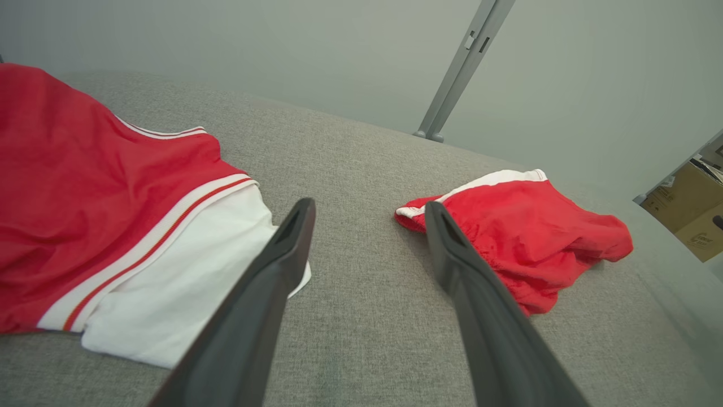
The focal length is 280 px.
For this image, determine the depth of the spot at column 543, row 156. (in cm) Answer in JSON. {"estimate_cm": 83.9}
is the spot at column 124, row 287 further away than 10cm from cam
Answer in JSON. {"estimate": true}
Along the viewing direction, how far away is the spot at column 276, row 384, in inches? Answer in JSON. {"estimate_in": 5.5}
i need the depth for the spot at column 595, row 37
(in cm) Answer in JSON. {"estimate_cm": 60.9}
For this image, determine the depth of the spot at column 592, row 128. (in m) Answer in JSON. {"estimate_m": 0.775}
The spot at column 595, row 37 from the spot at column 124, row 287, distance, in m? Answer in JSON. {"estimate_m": 0.919}
